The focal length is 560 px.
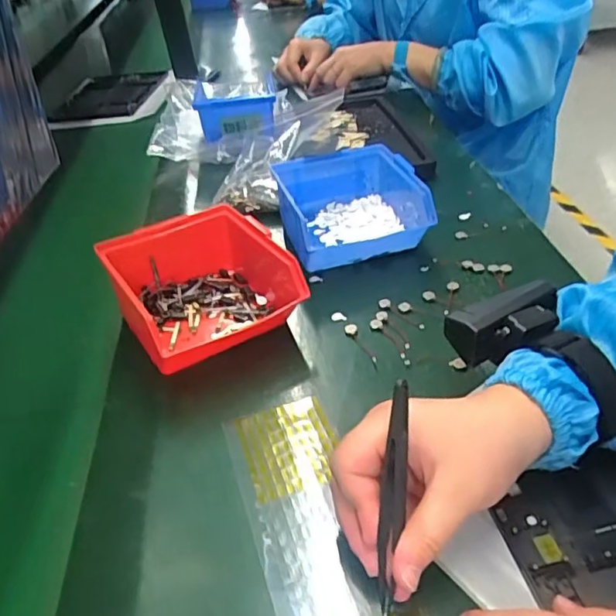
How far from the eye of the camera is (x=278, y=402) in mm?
391

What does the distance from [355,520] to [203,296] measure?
0.849 ft

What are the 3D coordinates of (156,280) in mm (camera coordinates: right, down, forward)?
(-130, -24, 480)

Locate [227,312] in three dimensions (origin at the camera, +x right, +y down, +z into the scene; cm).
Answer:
(-6.6, 0.4, 46.3)

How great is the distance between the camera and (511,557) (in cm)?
29.0

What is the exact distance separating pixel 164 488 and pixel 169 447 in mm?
31

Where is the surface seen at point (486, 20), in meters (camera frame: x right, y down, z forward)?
(0.233, -0.376, 0.733)

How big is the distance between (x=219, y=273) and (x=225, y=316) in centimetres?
6.5

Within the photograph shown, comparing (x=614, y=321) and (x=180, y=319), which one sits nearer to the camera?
(x=614, y=321)

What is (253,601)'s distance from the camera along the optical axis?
11.33 inches

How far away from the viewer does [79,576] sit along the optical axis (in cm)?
30.7

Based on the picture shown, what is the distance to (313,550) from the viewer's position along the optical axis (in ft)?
1.001

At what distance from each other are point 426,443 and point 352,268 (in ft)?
0.873

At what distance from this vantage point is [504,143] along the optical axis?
88.2cm

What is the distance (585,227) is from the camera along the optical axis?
5.688 ft

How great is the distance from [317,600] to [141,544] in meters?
0.105

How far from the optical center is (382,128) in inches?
28.24

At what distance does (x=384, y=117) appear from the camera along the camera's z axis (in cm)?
73.8

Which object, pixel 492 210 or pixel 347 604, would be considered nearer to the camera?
pixel 347 604

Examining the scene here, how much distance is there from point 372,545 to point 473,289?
0.863 feet

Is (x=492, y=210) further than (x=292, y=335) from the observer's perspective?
Yes

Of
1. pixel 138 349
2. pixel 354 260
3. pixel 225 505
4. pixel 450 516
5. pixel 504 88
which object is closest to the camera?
pixel 450 516

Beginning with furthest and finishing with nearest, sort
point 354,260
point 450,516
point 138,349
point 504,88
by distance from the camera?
1. point 504,88
2. point 354,260
3. point 138,349
4. point 450,516
